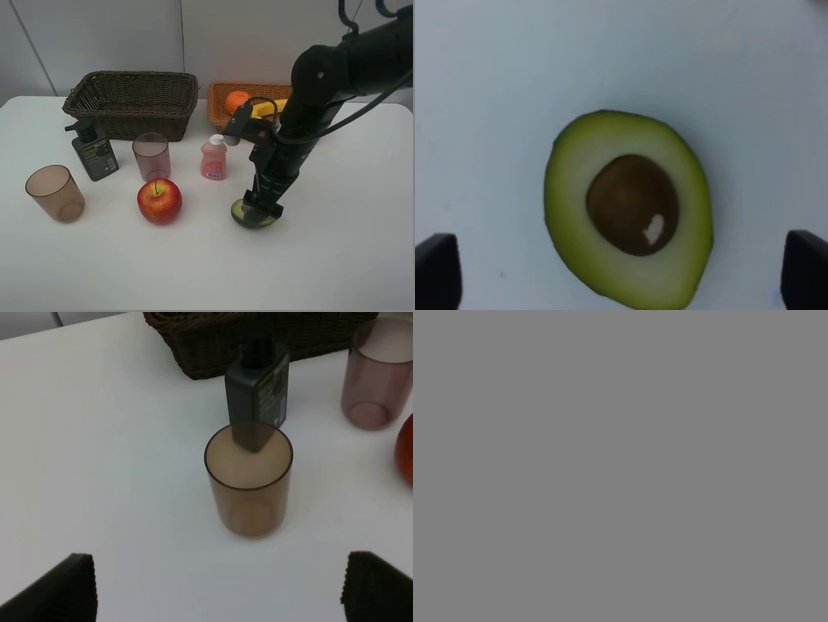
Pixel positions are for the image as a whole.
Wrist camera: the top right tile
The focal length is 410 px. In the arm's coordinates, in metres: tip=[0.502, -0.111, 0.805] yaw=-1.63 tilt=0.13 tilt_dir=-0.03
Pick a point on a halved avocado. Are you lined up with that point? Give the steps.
Halved avocado: pixel (627, 208)
Where the gripper would land: (622, 207)
Error right in the image ≈ 0.002 m
Error up in the image ≈ 0.000 m
Image right, in the arm's axes = (cos(yaw), sin(yaw)) = (cos(-1.63), sin(-1.63)) = (-0.059, -0.998)
Image up, in the arm's axes = (-sin(yaw), cos(yaw)) = (0.998, -0.059)
Move = error right * image right + error up * image up = 0.002 * (-0.059, -0.998) + 0.000 * (0.998, -0.059) = (0.000, -0.002) m
Goal = tip + move = (0.502, -0.111) + (0.000, -0.002) = (0.502, -0.113) m
Distance to move = sqrt(0.000^2 + (-0.002)^2) = 0.002 m
Lined up (within 0.02 m)? 0.002 < 0.02, so yes
